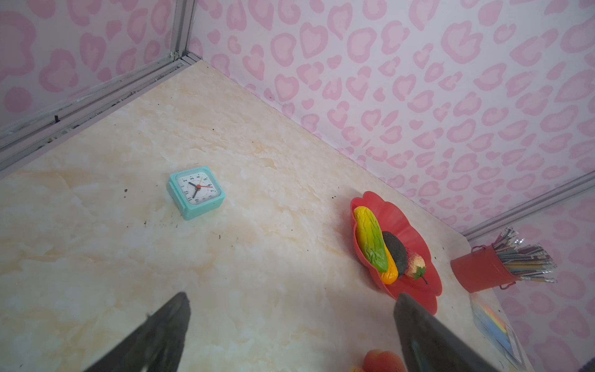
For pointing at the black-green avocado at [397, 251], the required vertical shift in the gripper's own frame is down.
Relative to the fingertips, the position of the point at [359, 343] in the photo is lower.
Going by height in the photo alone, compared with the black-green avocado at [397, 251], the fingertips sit lower.
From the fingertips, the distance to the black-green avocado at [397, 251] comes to 16.8in.
